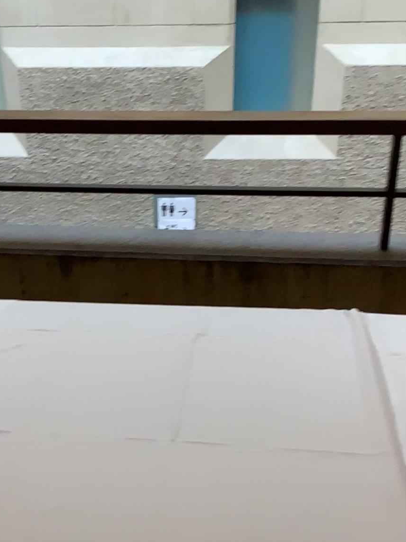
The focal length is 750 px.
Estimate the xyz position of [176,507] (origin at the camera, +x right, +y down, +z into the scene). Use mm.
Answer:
(-38, 337, 1075)

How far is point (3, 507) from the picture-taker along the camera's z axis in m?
1.07

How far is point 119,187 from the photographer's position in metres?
2.51

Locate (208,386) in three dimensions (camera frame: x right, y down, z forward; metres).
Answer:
(0.01, 0.21, 1.35)

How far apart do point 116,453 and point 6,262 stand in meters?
1.50

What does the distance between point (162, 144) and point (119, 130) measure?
0.48 ft

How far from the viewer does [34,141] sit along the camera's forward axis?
8.17 ft

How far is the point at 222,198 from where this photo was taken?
2.51 m

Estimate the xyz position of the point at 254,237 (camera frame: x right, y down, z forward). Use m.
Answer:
(0.17, -0.11, 2.53)

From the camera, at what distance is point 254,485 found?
112 centimetres

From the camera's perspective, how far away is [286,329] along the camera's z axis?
1.53m

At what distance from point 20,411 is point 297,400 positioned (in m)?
0.48

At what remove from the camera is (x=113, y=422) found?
1.26m

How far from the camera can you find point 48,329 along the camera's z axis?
1.54 meters

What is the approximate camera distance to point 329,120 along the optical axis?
2407 mm
